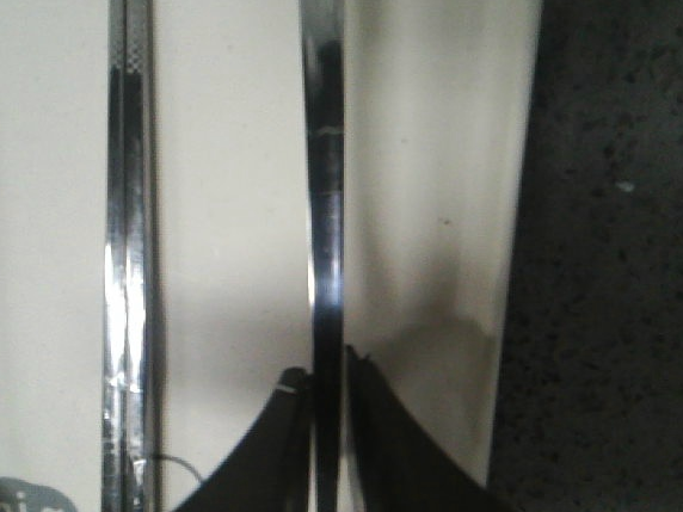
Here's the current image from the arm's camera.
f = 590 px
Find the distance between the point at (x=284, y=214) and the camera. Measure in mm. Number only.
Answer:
130
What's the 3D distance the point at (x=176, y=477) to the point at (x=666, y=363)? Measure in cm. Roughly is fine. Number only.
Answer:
11
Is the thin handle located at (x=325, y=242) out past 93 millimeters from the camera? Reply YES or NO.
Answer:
YES
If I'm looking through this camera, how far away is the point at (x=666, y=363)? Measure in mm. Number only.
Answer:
124
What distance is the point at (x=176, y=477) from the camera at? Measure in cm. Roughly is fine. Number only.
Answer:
14
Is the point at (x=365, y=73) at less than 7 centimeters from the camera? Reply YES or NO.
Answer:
NO
